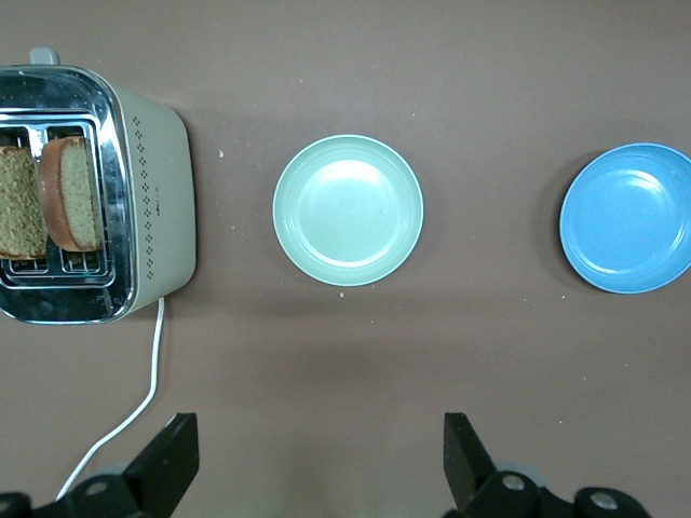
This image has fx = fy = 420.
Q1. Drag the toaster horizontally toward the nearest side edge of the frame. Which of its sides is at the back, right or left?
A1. right

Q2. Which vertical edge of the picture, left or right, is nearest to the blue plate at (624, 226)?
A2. right

